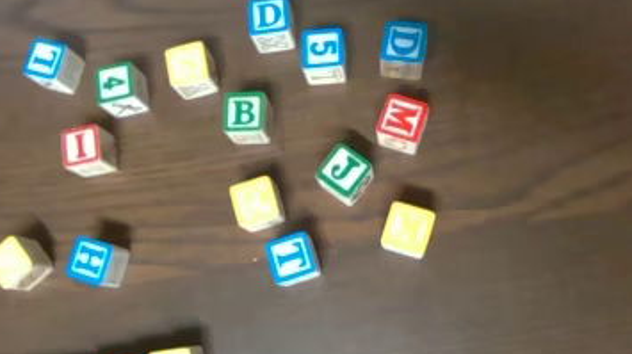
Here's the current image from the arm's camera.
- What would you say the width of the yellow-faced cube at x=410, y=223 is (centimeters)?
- The yellow-faced cube at x=410, y=223: about 3 cm.
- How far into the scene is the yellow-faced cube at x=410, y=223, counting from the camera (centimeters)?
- The depth is 39 cm.
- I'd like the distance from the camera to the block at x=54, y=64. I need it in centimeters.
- Looks like 45 cm.
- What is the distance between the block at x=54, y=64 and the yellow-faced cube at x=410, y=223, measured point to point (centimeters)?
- Roughly 30 cm in a straight line.
